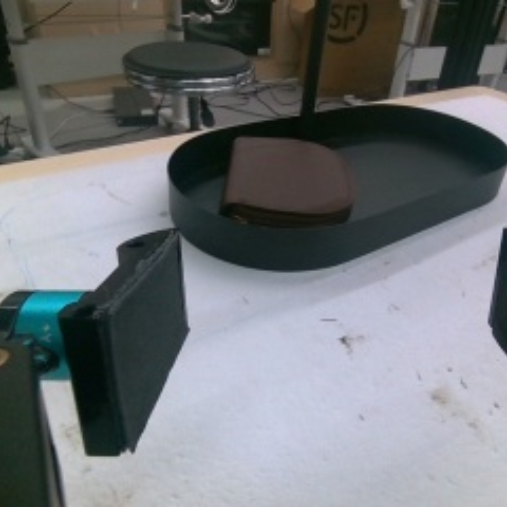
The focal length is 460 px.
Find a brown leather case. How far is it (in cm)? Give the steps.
Location: (290, 180)
Edges: (229, 176), (353, 190)
Span in the image = √((353 − 229)² + (190 − 176)²) = 125 px
Actual span ≈ 8.0 cm
Depth = focal length × actual span ÷ span in the image = 460 × 8.0 ÷ 125 = 29.4 cm
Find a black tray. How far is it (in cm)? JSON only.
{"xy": [427, 161], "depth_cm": 42.5}
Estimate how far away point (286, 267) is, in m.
0.27
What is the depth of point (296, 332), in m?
0.23
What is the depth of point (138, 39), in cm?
168.5
